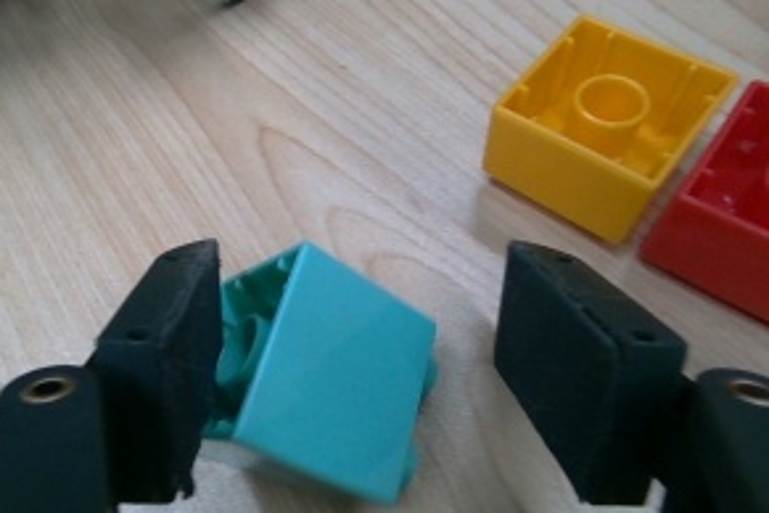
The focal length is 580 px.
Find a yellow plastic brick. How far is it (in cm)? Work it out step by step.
Location: (603, 112)
Edges: (539, 201), (651, 43)
Size in the image = √((651 − 539)² + (201 − 43)²) = 194 px
Physical size ≈ 3.6 cm
Depth = focal length × physical size / size in the image = 580 × 3.6 / 194 = 10.8 cm
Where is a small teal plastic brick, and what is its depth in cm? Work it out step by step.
Location: (323, 366)
Edges: (286, 467), (355, 273)
Size in the image = √((355 − 286)² + (467 − 273)²) = 206 px
Physical size ≈ 2.9 cm
Depth = focal length × physical size / size in the image = 580 × 2.9 / 206 = 8.2 cm
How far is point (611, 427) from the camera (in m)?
0.066
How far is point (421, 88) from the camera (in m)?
0.142
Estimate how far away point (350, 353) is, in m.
0.080
